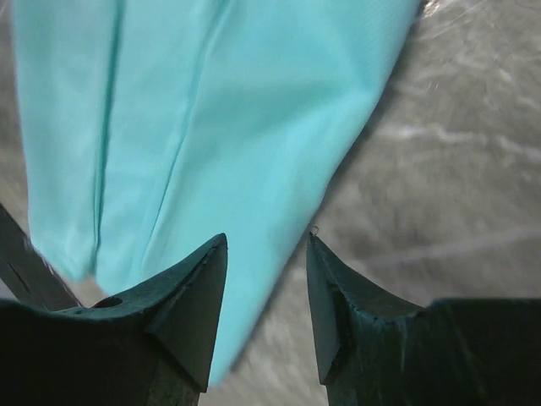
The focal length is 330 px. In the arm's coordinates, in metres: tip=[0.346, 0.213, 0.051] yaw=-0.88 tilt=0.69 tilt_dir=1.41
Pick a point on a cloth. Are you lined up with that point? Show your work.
Cloth: pixel (184, 122)
Where the gripper would land if lowered straight down: (301, 212)
Error right in the image ~ -0.079 m
Error up in the image ~ 0.042 m
Image right, in the arm's axes = (cos(yaw), sin(yaw)) = (cos(-0.88), sin(-0.88)) = (0.637, -0.771)
Image up, in the arm's axes = (-sin(yaw), cos(yaw)) = (0.771, 0.637)
Move = error right * image right + error up * image up = -0.079 * (0.637, -0.771) + 0.042 * (0.771, 0.637) = (-0.018, 0.088) m
Goal = tip + move = (0.346, 0.213) + (-0.018, 0.088) = (0.328, 0.301) m
Distance to move = sqrt((-0.018)**2 + 0.088**2) = 0.090 m
Lined up (within 0.02 m)? 0.090 >= 0.02, so no
